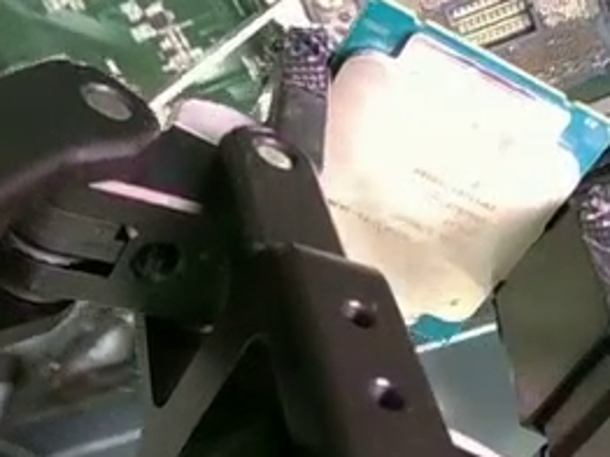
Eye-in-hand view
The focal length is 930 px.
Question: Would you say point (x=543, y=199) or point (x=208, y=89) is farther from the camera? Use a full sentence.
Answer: Between point (x=208, y=89) and point (x=543, y=199), the one that lies farther from the camera is point (x=208, y=89).

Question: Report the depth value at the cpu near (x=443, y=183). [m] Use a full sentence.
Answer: The photo places the cpu near (x=443, y=183) at a depth of 0.146m.

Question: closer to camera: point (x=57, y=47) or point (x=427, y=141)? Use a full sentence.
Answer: Between point (x=57, y=47) and point (x=427, y=141), the one that comes first in depth is point (x=427, y=141).

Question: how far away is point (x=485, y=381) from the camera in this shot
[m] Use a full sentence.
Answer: In camera coordinates, point (x=485, y=381) has a depth of 0.268m.

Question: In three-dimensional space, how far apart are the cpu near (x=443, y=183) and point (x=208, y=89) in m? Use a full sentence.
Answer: Going straight from the cpu near (x=443, y=183) to point (x=208, y=89) covers 0.121m.

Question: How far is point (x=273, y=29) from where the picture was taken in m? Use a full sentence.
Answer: The camera depth at point (x=273, y=29) is 0.241m.

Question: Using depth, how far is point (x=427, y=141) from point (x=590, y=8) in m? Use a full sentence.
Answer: In the real scene, point (x=427, y=141) and point (x=590, y=8) are separated by 0.108m, point to point.

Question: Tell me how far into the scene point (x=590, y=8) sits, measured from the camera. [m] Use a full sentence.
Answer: Measured from the camera, point (x=590, y=8) is 0.227m away.

